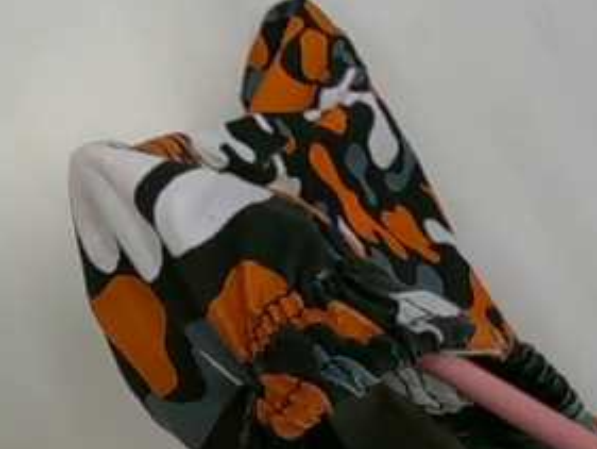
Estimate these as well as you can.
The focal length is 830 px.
* **depth reading for the cloth at pixel [287, 247]:** 13.8 cm
* **pixel [107, 130] depth beyond pixel [283, 443]:** 35.7 cm
* **pixel [527, 239] z distance from camera:** 49.5 cm
* **measured depth of pixel [30, 41]:** 49.1 cm
* **pixel [164, 86] depth:** 49.4 cm
* **pixel [572, 341] vs pixel [194, 364] depth delta:** 32.6 cm
